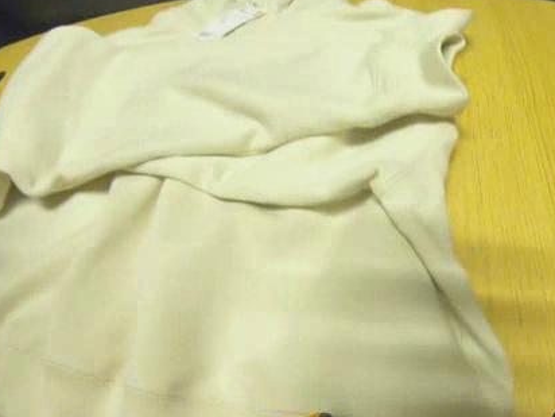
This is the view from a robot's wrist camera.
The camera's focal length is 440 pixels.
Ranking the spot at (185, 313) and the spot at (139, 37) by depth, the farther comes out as the spot at (139, 37).
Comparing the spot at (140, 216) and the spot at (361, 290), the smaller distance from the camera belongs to the spot at (361, 290).
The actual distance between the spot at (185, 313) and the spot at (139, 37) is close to 38.0cm.
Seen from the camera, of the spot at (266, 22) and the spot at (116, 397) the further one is the spot at (266, 22).
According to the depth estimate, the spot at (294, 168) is 23.5cm from the camera.
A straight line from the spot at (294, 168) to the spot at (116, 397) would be 16.0cm long.
